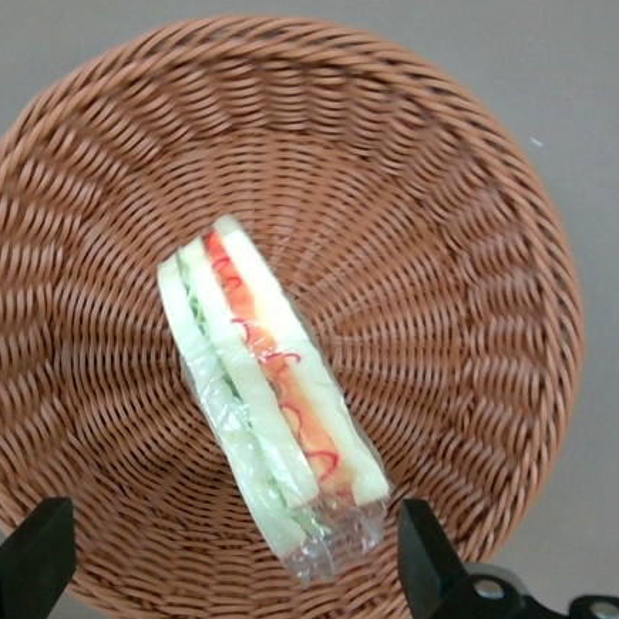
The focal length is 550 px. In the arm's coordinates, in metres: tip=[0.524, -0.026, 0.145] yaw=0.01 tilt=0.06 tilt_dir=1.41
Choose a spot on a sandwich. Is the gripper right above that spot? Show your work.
Sandwich: pixel (265, 396)
Spot straight below the gripper: (245, 473)
Gap right in the picture ≈ 0.007 m
Gap up in the picture ≈ 0.024 m
Picture right, in the arm's axes = (cos(yaw), sin(yaw)) = (cos(0.01), sin(0.01)) = (1.000, 0.010)
Picture up, in the arm's axes = (-sin(yaw), cos(yaw)) = (-0.010, 1.000)
Move = gap right · picture right + gap up · picture up = 0.007 · (1.000, 0.010) + 0.024 · (-0.010, 1.000) = (0.007, 0.024) m
Target = tip + move = (0.524, -0.026) + (0.007, 0.024) = (0.531, -0.002) m
Length of the move = √(0.007² + 0.024²) = 0.025 m
Lined up (within 0.02 m)? 0.025 ≥ 0.02, so no
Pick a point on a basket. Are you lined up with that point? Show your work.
Basket: pixel (91, 195)
Spot straight below the gripper: (245, 473)
Gap right in the picture ≈ -0.079 m
Gap up in the picture ≈ 0.109 m
Picture right, in the arm's axes = (cos(yaw), sin(yaw)) = (cos(0.01), sin(0.01)) = (1.000, 0.010)
Picture up, in the arm's axes = (-sin(yaw), cos(yaw)) = (-0.010, 1.000)
Move = gap right · picture right + gap up · picture up = -0.079 · (1.000, 0.010) + 0.109 · (-0.010, 1.000) = (-0.080, 0.108) m
Target = tip + move = (0.524, -0.026) + (-0.080, 0.108) = (0.444, 0.082) m
Length of the move = √((-0.080)² + 0.108²) = 0.134 m
Lined up (within 0.02 m)? 0.134 ≥ 0.02, so no
